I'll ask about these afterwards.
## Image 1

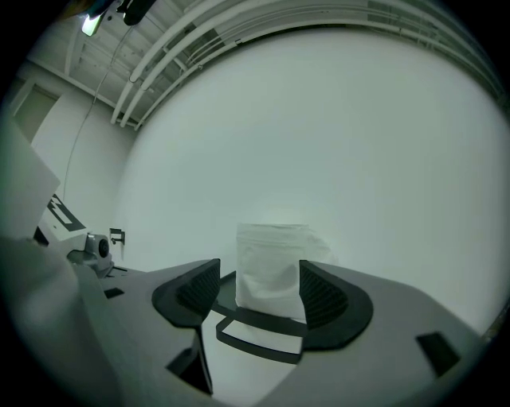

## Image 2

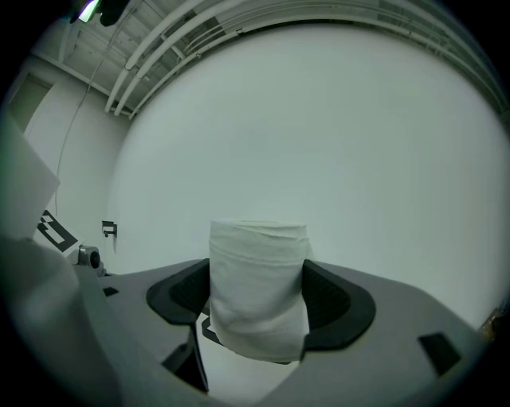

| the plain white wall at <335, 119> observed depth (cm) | 18.1 |
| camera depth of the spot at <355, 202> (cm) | 15.5 |
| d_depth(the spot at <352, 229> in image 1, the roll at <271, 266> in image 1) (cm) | 5.0 |
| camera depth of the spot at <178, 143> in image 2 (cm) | 35.1 |
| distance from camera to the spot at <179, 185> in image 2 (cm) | 30.4 |
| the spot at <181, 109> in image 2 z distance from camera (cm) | 41.8 |
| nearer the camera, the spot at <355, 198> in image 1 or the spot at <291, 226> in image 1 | spot at <291, 226> in image 1 |
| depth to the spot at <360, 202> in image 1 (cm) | 15.2 |
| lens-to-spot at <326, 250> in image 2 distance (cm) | 16.1 |
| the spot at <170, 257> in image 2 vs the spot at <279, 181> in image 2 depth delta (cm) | 7.2 |
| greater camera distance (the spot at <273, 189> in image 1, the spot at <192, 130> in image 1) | spot at <192, 130> in image 1 |
